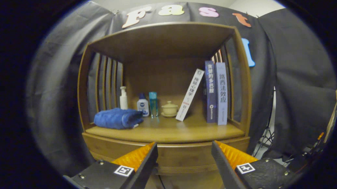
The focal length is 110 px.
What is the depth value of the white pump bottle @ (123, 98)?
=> 53.0 centimeters
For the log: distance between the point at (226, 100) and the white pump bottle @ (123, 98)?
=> 47.9 centimeters
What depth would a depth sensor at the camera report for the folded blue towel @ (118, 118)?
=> 32.9 centimeters
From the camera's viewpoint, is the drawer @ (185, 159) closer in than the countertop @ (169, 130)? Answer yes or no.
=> yes
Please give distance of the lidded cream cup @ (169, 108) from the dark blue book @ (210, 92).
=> 21.4 centimeters
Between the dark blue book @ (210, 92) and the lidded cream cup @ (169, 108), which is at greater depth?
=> the lidded cream cup
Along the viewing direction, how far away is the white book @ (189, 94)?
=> 42.1 centimeters
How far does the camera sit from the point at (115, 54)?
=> 45.4 centimeters
